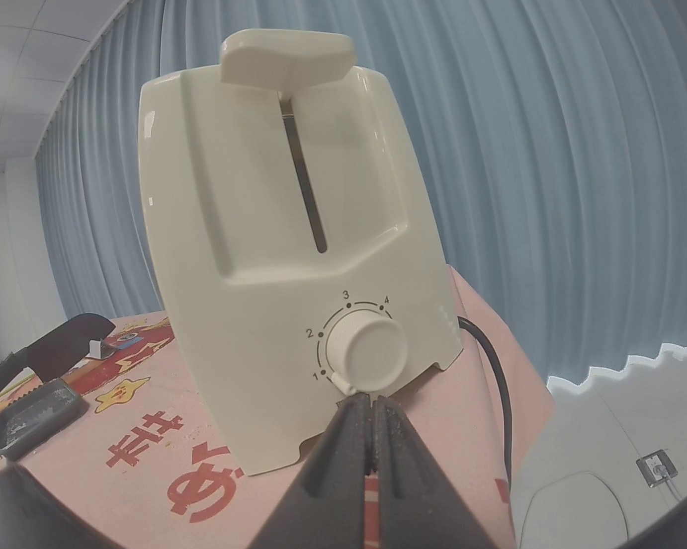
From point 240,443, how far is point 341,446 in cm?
4.8

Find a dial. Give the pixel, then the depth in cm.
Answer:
(361, 351), 8.6 cm

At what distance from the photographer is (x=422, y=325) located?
11.5cm

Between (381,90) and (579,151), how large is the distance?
0.794 metres

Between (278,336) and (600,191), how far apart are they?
92.1cm

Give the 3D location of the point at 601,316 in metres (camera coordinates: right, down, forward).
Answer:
(0.947, 0.167, 0.672)

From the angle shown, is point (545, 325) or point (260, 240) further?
point (545, 325)

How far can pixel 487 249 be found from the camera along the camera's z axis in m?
0.782

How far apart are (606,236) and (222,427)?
101.8 centimetres

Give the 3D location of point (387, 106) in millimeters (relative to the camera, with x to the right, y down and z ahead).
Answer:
(19, -79, 106)

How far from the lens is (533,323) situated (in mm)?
796

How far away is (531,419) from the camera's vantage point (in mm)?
229

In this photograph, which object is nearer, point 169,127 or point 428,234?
point 169,127

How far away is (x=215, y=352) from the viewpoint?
8.3cm

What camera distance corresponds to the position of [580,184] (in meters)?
0.556

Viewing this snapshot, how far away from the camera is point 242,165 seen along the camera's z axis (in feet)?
0.279

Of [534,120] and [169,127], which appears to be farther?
[534,120]

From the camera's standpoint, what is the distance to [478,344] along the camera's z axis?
162 mm
